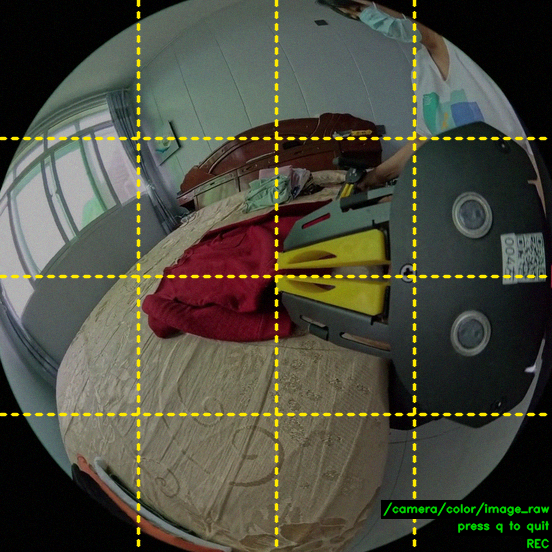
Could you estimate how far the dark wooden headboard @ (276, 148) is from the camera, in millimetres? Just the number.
1268
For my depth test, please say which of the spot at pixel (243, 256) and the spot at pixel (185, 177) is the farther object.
spot at pixel (185, 177)
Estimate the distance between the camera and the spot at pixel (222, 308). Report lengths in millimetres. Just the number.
355
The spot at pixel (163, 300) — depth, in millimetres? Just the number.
395
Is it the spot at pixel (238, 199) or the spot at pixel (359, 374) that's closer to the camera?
spot at pixel (359, 374)
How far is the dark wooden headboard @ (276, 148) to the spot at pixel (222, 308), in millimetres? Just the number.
1575
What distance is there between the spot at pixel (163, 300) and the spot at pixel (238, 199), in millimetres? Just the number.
1237
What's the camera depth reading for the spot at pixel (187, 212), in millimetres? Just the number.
2023
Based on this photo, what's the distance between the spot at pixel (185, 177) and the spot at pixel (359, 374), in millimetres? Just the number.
2543
